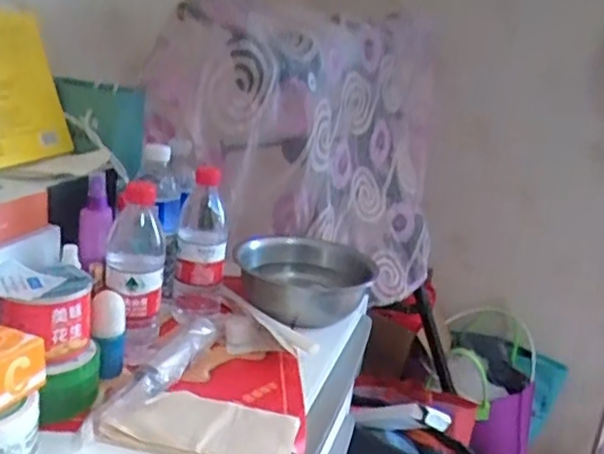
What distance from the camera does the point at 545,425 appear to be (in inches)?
69.45

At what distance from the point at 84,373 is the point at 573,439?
5.317ft

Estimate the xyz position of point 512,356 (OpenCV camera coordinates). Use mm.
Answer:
(600, 371, 1823)

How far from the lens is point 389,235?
4.019 feet

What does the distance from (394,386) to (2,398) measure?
3.893 ft

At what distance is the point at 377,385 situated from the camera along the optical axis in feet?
5.14

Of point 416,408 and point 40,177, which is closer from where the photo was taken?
point 40,177

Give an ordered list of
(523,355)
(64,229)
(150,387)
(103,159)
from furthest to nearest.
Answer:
(523,355) > (103,159) > (64,229) > (150,387)

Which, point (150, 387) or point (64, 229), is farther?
point (64, 229)

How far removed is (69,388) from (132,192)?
0.677 feet

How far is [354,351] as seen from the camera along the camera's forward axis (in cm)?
100.1

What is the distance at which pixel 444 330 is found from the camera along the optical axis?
6.241 ft

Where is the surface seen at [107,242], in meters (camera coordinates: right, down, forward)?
(-0.216, 0.017, 0.710)

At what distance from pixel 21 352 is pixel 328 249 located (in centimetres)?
54.7

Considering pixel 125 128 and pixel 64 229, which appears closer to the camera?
pixel 64 229

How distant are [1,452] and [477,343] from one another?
56.84 inches

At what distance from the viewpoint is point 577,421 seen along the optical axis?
1782 millimetres

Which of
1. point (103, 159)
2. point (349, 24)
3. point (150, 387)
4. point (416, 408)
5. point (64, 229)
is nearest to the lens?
point (150, 387)

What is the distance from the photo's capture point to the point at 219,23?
2.737ft

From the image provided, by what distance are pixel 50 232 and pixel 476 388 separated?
1.26 meters

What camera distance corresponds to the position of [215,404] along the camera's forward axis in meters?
0.66

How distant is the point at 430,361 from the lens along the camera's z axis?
5.916ft

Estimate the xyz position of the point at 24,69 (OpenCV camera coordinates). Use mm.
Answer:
(-332, -188, 765)
